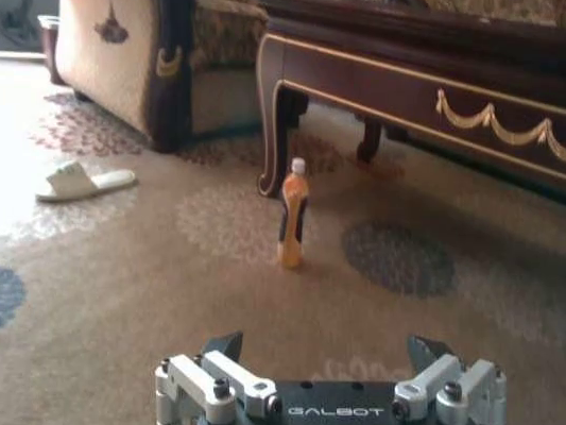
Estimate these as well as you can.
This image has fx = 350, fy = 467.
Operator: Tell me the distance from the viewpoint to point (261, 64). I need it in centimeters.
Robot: Point (261, 64) has a depth from the camera of 115.7 centimeters.
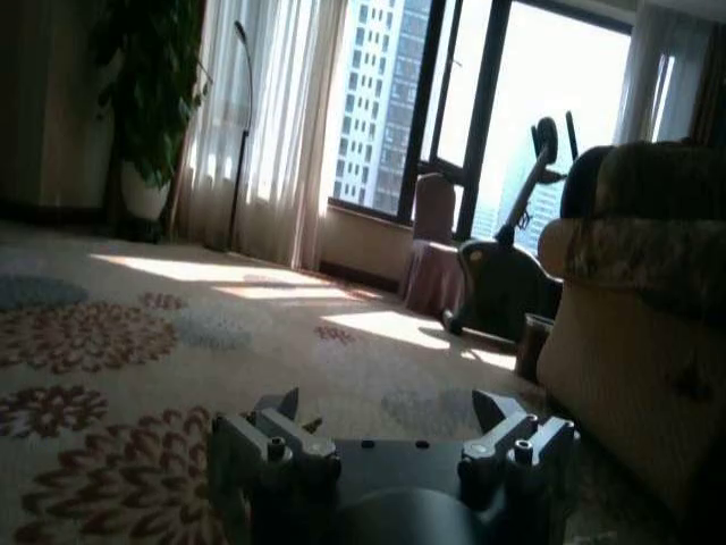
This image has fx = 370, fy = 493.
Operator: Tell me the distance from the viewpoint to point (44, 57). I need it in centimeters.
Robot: Point (44, 57) has a depth from the camera of 233.0 centimeters.
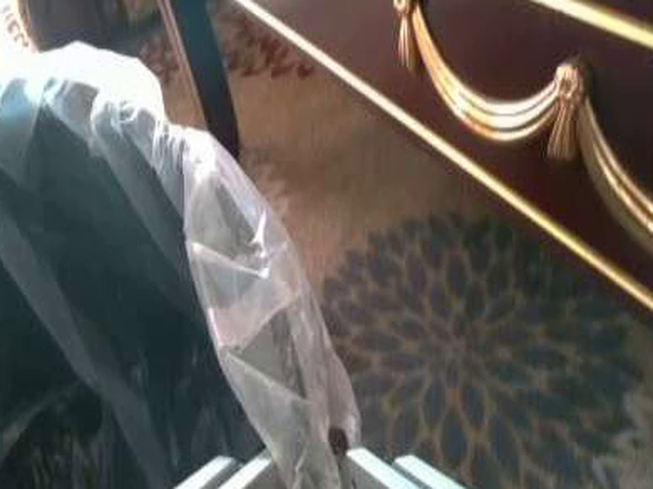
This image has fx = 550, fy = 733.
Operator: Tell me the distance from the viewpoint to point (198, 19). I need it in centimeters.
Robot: Point (198, 19) has a depth from the camera of 77.6 centimeters.
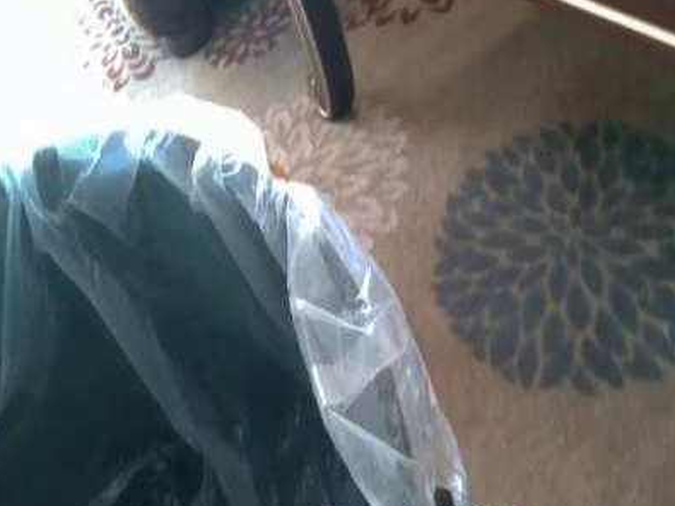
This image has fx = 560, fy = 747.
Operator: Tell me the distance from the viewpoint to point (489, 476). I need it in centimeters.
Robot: Point (489, 476) has a depth from the camera of 55.3 centimeters.
